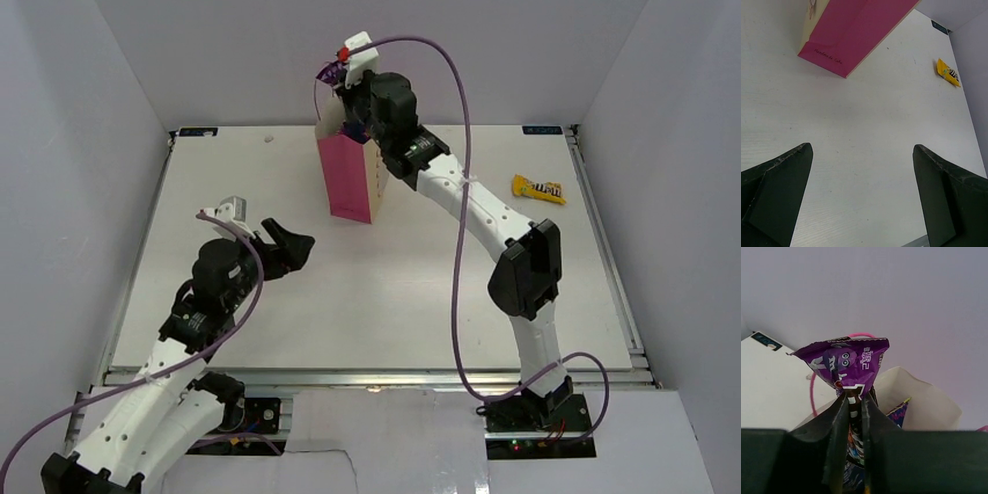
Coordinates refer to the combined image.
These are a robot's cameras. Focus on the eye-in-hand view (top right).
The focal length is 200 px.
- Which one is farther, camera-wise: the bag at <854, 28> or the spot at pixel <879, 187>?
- the spot at pixel <879, 187>
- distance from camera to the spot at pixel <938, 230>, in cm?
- 9.3 centimetres
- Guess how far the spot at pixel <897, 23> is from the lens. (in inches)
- 11.6 inches
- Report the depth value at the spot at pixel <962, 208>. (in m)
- 0.069 metres
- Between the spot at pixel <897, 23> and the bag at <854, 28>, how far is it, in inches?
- 2.7 inches
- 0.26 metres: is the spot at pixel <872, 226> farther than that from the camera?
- yes
